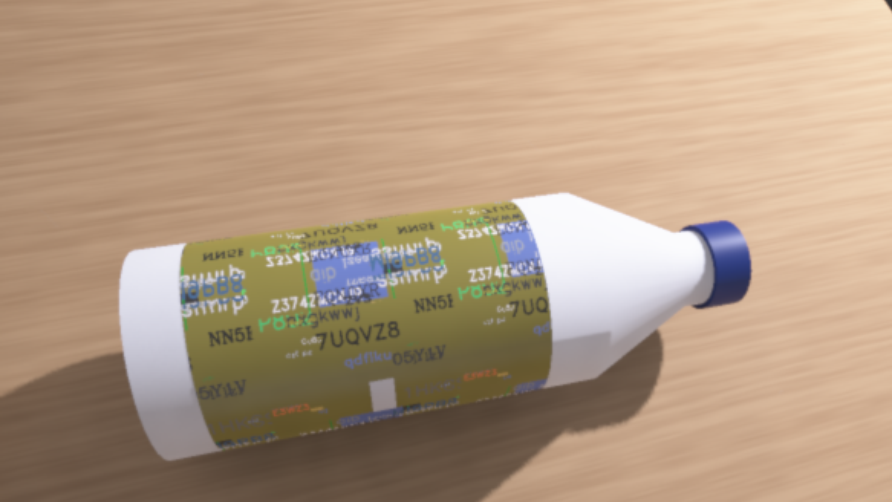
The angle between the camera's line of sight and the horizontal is 60 degrees.
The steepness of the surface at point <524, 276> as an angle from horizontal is 15 degrees.
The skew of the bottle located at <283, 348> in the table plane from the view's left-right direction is 12 degrees.
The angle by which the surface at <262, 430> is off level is 82 degrees.
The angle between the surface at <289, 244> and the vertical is 60 degrees.
